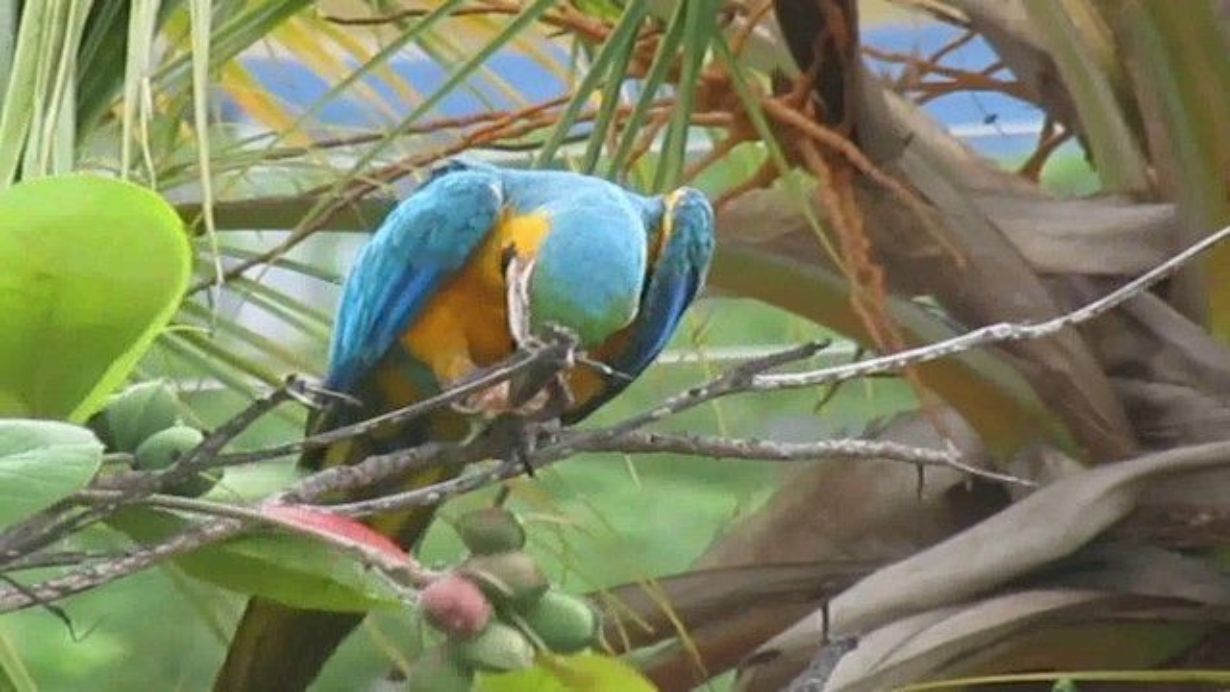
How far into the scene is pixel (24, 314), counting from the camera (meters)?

Approximately 1.476 meters.

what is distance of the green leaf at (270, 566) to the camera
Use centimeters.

167.1 centimeters or so.

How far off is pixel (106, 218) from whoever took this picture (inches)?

Somewhere near 57.7 inches.

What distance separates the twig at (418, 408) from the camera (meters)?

It's 1.470 meters away.

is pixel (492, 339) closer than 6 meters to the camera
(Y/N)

Y

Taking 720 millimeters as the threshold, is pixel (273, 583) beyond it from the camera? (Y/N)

Y

